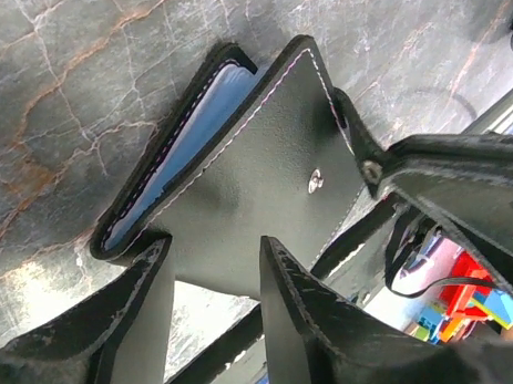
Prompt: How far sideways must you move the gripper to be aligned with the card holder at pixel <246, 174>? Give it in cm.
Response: Best guess: 1.0 centimeters right.

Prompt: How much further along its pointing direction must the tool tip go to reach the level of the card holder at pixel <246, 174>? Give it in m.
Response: Approximately 0.015 meters.

